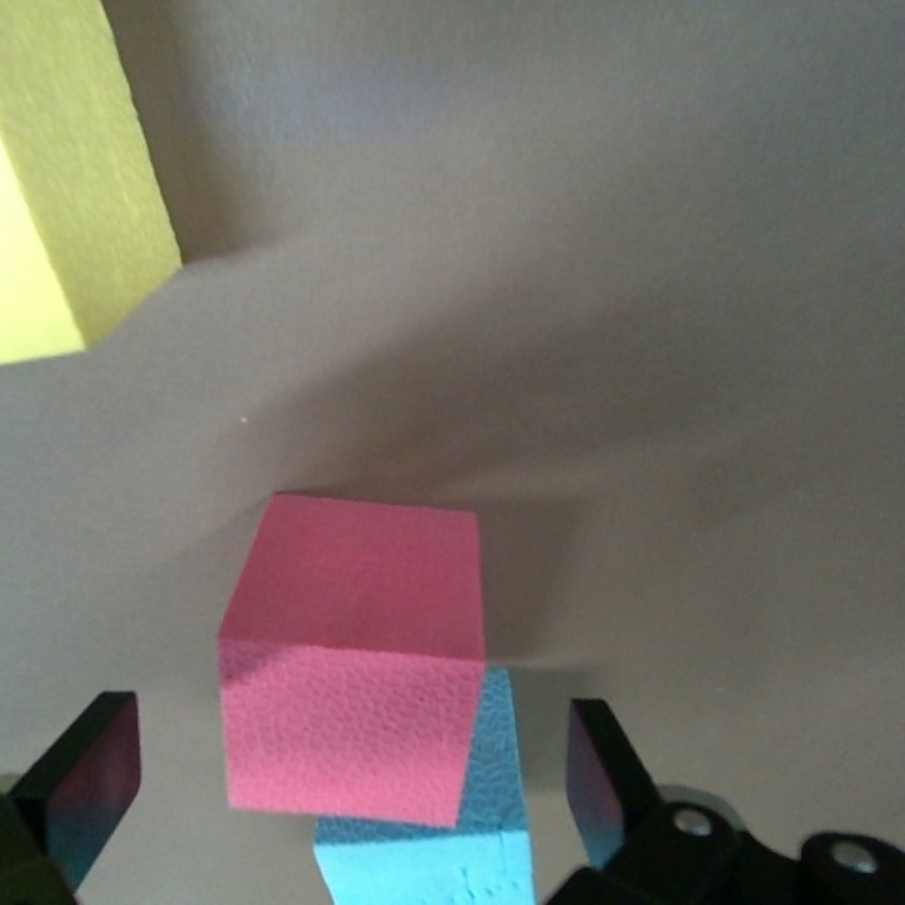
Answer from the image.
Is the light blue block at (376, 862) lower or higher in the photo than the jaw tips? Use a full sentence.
In the photo, the light blue block at (376, 862) appears lower than the jaw tips.
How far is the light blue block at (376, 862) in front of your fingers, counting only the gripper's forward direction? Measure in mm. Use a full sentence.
For the fingertips to be even with the light blue block at (376, 862), the arm must advance 32 millimeters.
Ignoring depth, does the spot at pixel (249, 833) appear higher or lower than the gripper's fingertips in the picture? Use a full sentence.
In the picture, the spot at pixel (249, 833) appears lower than the gripper's fingertips.
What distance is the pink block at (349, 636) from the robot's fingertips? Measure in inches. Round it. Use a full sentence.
The pink block at (349, 636) lies roughly 1 inch from the fingertips.
